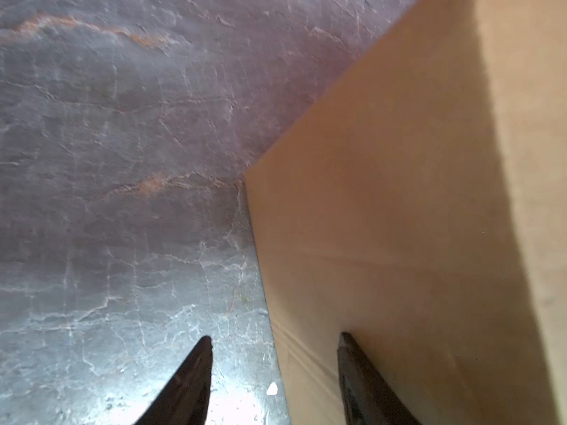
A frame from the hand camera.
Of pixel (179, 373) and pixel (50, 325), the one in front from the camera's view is pixel (179, 373).
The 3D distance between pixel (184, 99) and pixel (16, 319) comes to 0.163 m.
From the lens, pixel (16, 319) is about 0.129 m away.
